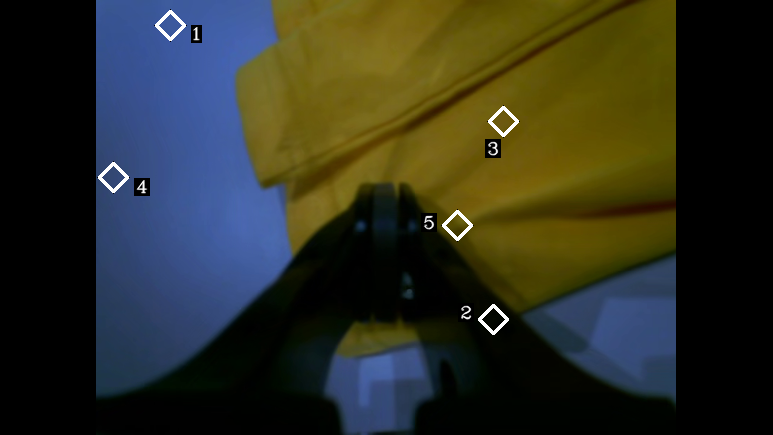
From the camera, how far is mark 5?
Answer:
122 millimeters
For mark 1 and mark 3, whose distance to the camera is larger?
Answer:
mark 1
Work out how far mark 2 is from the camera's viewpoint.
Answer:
65 millimeters
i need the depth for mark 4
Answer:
221 millimeters
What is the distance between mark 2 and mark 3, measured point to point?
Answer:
82 millimeters
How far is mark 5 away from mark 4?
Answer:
236 millimeters
